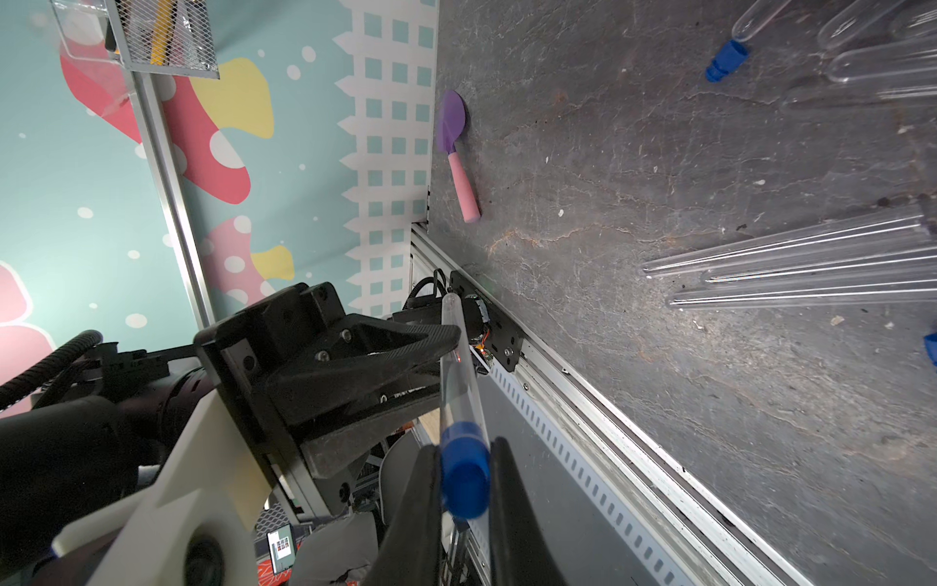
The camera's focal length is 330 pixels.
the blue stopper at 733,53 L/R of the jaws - right
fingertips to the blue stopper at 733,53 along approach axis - 18.8cm
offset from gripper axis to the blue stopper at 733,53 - right 17.3cm, then up 11.7cm
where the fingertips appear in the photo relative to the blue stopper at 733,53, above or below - below
